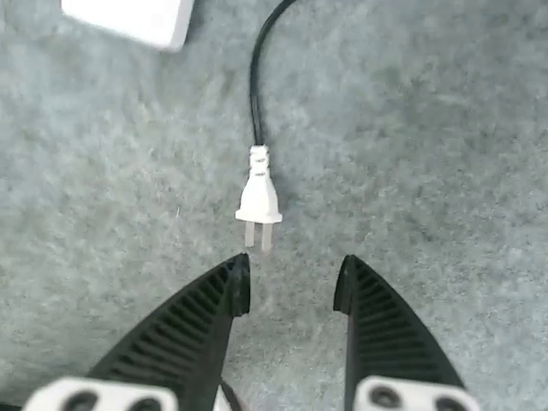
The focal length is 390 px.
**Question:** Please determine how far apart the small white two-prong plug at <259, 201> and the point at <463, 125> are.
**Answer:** 4.5 inches

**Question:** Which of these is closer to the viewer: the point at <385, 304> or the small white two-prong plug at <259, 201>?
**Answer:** the point at <385, 304>

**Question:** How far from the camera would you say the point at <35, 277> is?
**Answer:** 8.9 inches

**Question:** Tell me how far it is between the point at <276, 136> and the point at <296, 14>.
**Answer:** 2.3 inches

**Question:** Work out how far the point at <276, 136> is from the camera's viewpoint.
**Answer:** 8.0 inches

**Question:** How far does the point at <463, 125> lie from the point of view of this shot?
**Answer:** 7.9 inches

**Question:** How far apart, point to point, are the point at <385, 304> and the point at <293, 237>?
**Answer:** 4.6 inches

